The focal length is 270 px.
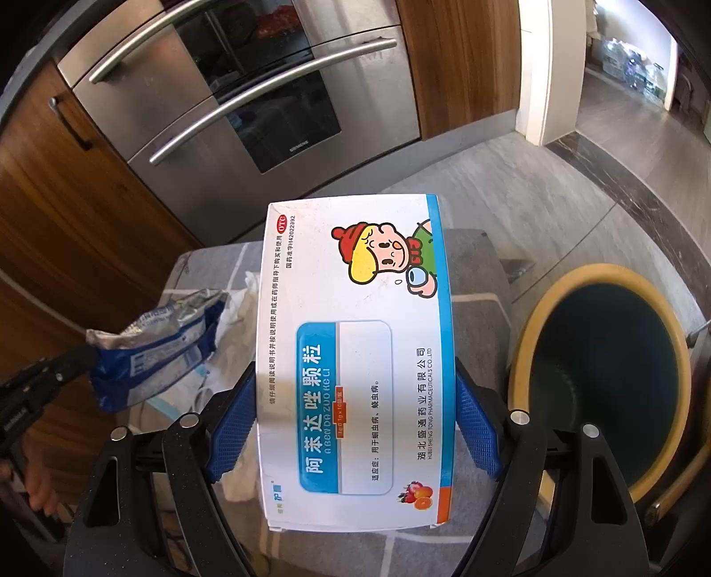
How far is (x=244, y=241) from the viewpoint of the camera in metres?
0.606

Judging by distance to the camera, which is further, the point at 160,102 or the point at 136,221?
the point at 136,221

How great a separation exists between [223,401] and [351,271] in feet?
0.227

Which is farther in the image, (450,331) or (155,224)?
(155,224)

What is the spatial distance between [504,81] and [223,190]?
0.810 m

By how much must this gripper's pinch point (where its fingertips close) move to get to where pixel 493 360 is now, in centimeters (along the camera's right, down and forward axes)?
(12.7, 2.6, 9.8)

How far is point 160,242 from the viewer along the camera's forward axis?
47.4 cm

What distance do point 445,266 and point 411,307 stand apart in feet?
0.074

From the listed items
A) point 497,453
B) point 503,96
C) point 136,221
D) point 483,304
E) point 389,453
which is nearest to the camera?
point 497,453

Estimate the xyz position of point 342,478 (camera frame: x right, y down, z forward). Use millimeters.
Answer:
(-5, 70, 87)

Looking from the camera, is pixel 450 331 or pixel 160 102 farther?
pixel 160 102

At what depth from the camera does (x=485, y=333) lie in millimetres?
240

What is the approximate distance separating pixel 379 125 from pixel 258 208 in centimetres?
32.8

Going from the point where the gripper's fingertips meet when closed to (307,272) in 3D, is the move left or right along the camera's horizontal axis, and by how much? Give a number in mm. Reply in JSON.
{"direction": "left", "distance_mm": 21}

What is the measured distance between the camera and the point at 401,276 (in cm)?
10.7

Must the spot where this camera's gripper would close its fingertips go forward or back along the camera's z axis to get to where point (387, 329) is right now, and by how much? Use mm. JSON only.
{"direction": "back", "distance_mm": 28}

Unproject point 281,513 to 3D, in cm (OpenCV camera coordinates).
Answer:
(-3.1, 9.1, 8.3)

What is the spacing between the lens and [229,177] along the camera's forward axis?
1.528 feet

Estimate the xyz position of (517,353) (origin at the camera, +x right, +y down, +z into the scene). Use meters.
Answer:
(0.134, 0.050, 0.196)

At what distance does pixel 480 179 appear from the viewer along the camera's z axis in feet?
2.084

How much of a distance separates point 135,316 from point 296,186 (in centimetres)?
55.6

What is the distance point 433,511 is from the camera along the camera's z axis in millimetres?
80

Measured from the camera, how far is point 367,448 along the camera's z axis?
0.090 metres

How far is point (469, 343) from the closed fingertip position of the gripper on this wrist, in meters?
0.154

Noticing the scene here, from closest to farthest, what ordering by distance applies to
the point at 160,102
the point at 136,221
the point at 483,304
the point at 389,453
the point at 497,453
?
the point at 497,453 < the point at 389,453 < the point at 483,304 < the point at 160,102 < the point at 136,221

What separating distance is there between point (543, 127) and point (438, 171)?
0.419 m

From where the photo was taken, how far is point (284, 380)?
99 millimetres
